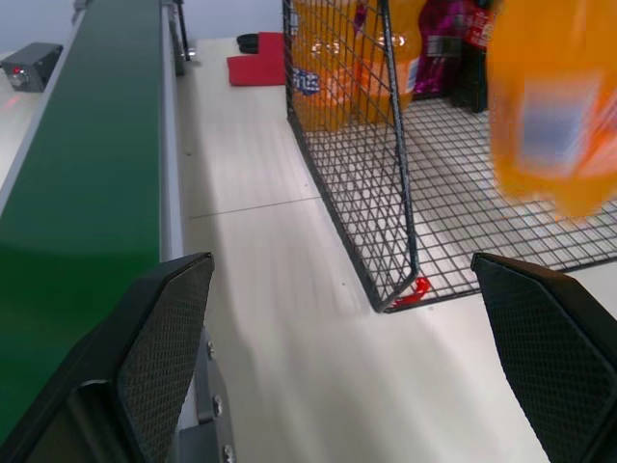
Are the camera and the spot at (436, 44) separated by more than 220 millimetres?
Yes.
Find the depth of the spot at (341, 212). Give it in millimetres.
Along the camera's viewing axis, the spot at (341, 212) is 309 millimetres out.
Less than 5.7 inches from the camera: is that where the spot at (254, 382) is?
No.
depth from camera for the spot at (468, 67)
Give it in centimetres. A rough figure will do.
The spot at (468, 67) sits 39 centimetres from the camera.
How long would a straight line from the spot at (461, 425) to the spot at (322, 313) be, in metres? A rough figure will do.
The distance separating the spot at (461, 425) and the spot at (322, 313) is roughly 0.10 metres.
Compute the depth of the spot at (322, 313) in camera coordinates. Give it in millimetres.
The camera sees the spot at (322, 313) at a depth of 241 millimetres.
